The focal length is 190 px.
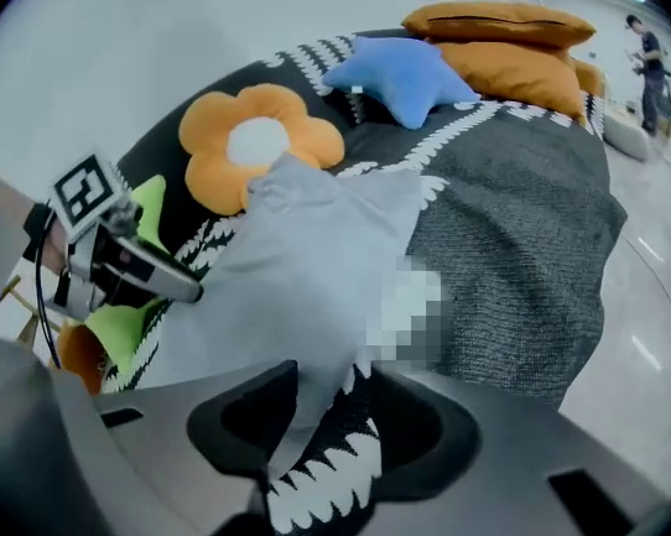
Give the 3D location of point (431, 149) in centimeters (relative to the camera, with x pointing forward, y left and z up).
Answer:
(25.7, -15.8, 19.3)

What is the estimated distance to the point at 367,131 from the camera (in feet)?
1.32

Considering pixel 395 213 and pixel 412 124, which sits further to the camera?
pixel 412 124

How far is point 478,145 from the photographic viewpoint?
0.22m

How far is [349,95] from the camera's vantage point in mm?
402

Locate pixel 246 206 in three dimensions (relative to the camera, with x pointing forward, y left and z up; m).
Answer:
(0.304, 0.157, 0.110)

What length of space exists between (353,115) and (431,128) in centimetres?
24.9

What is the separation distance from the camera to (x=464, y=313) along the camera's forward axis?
11.5cm

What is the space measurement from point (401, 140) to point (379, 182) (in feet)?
0.61

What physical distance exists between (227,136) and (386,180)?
0.33 metres

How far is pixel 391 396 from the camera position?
77 mm

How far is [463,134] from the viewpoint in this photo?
0.25 meters

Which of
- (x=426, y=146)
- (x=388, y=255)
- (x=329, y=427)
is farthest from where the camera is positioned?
(x=426, y=146)

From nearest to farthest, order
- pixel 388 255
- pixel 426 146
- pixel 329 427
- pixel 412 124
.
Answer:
pixel 329 427 → pixel 388 255 → pixel 426 146 → pixel 412 124

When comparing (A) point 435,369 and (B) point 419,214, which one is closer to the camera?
(A) point 435,369

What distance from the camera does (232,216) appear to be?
334 mm

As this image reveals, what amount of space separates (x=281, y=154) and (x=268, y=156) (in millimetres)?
35

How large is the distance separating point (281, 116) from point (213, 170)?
0.588 feet

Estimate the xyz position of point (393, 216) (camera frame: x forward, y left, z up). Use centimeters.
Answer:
(17.8, -5.7, 5.1)

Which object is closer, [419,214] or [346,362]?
[346,362]

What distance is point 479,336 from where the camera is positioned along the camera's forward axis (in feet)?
0.34

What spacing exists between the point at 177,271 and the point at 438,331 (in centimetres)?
24.6

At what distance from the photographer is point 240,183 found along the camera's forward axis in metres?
0.30
